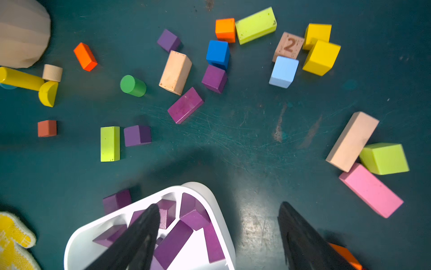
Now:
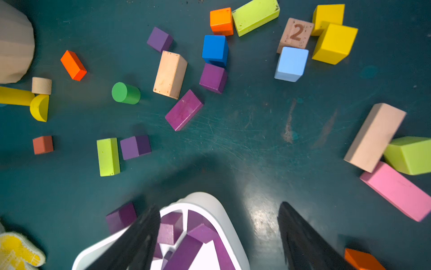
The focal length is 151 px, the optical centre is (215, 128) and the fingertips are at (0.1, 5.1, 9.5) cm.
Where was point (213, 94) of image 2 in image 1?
[213, 93]
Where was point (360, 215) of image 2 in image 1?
[337, 211]
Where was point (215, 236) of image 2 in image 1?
[205, 223]
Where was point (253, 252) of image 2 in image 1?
[239, 242]
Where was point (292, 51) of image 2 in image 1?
[285, 60]
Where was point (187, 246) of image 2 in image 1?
[178, 232]
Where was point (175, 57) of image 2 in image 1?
[182, 56]
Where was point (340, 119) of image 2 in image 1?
[324, 124]
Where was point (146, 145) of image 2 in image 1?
[147, 134]
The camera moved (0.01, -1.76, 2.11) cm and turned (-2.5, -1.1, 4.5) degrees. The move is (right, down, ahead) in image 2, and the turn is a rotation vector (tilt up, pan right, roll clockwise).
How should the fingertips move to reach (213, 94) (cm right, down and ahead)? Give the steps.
Match in image 1: (213, 93)
Lens distortion: small
Corrected for the turn = (213, 93) rotated by (2.5, 1.1, -4.5) degrees = (213, 86)
Shift in y = 86 - 94 = -8 px, too small to triangulate
Depth ≈ 23.5 cm
Right of the camera ≈ -0.2 cm
Down from the camera ≈ -4.9 cm
Offset = (right, down, depth) - fingertips = (-0.2, -4.9, 23.5) - (0.1, 5.1, 9.5) = (-0.3, -10.0, 14.0) cm
Between the fingers? no
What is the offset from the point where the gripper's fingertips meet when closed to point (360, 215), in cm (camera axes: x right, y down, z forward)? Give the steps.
Match in image 1: (337, 211)
Lens distortion: small
Corrected for the turn = (337, 211) rotated by (2.5, 1.1, -4.5) degrees = (345, 194)
Shift in y = 194 - 215 = -21 px
Pixels from centre = 194 - 128 = 66 px
Depth = (focal length × move down - pixels from centre × move ahead) / shift = (151 × (-1.76) - 66 × 2.11) / (-21) = (-265.76 - 139.26) / (-21) = -405.02 / (-21) = 19.3 cm
Right of the camera ≈ 18.6 cm
Down from the camera ≈ 10.4 cm
Offset = (right, down, depth) - fingertips = (18.6, 10.4, 19.3) - (0.1, 5.1, 9.5) = (18.5, 5.3, 9.8) cm
Between the fingers? no
